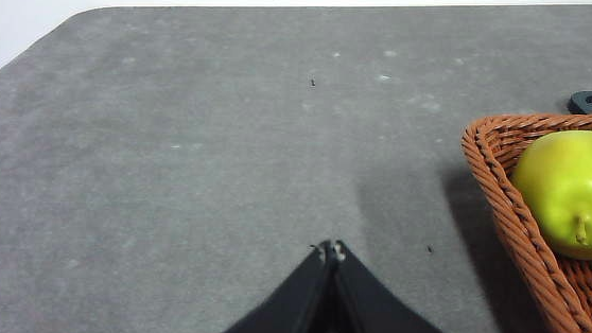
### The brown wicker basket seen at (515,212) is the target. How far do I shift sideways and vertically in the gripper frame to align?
Right: 8.8 cm, down: 3.3 cm.

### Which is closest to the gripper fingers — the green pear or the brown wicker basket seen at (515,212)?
The brown wicker basket.

